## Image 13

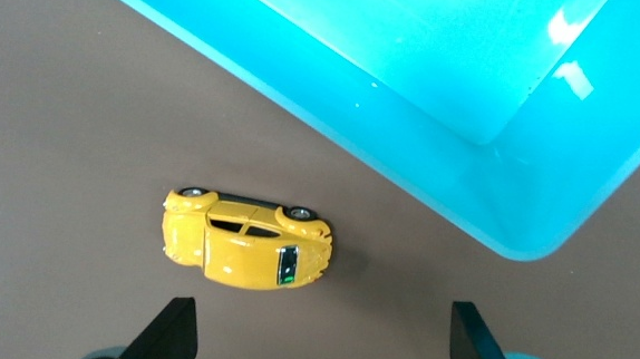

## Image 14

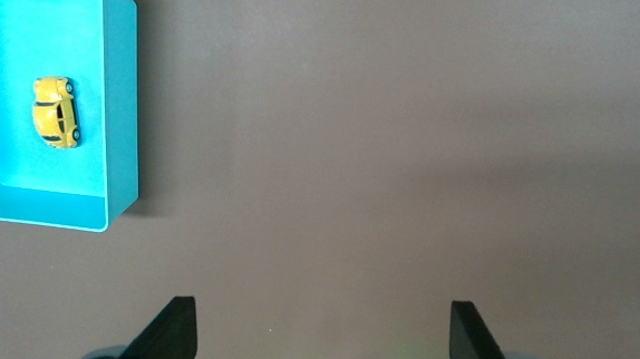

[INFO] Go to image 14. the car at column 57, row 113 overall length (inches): 4
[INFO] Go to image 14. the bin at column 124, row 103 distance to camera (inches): 23
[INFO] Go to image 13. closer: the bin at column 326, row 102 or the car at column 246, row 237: bin
